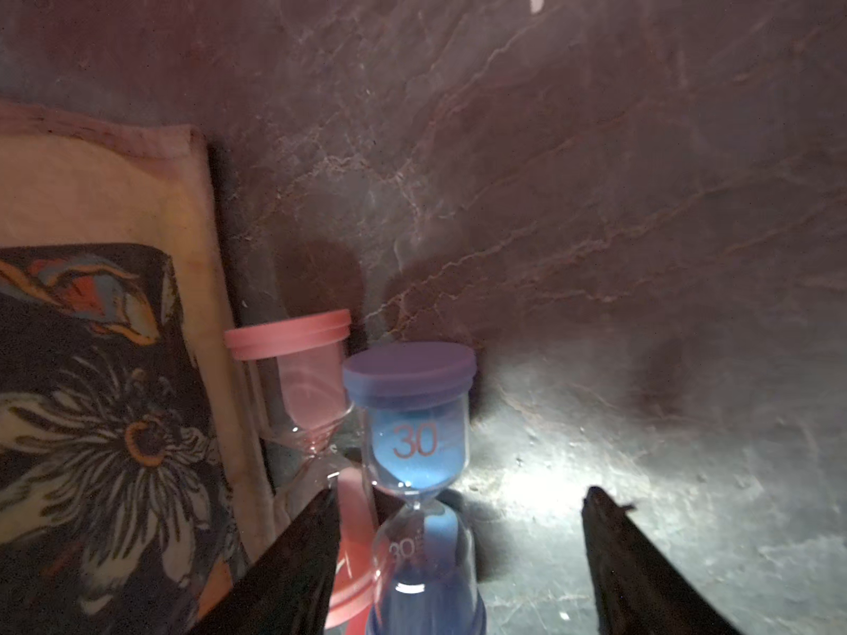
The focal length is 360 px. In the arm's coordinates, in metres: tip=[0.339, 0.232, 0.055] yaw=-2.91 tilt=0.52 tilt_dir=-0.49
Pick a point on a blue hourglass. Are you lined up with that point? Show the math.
Blue hourglass: at (418, 440)
Going straight down, the gripper lands at: (504, 442)
Gap right in the picture ≈ -0.016 m
Gap up in the picture ≈ 0.014 m
Picture right, in the arm's axes = (cos(yaw), sin(yaw)) = (cos(-2.91), sin(-2.91)) = (-0.973, -0.230)
Picture up, in the arm's axes = (-sin(yaw), cos(yaw)) = (0.230, -0.973)
Move = gap right × picture right + gap up × picture up = -0.016 × (-0.973, -0.230) + 0.014 × (0.230, -0.973) = (0.019, -0.010) m
Goal = tip + move = (0.339, 0.232) + (0.019, -0.010) = (0.358, 0.222) m
Length of the move = √(0.019² + (-0.010)²) = 0.021 m
Lined up (within 0.02 m)? 0.021 ≥ 0.02, so no
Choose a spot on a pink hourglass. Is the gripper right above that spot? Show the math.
Pink hourglass: at (311, 379)
Going straight down, the gripper lands at: (504, 442)
Gap right in the picture ≈ -0.064 m
Gap up in the picture ≈ 0.023 m
Picture right, in the arm's axes = (cos(yaw), sin(yaw)) = (cos(-2.91), sin(-2.91)) = (-0.973, -0.230)
Picture up, in the arm's axes = (-sin(yaw), cos(yaw)) = (0.230, -0.973)
Move = gap right × picture right + gap up × picture up = -0.064 × (-0.973, -0.230) + 0.023 × (0.230, -0.973) = (0.068, -0.008) m
Goal = tip + move = (0.339, 0.232) + (0.068, -0.008) = (0.407, 0.224) m
Length of the move = √(0.068² + (-0.008)²) = 0.068 m
Lined up (within 0.02 m)? 0.068 ≥ 0.02, so no
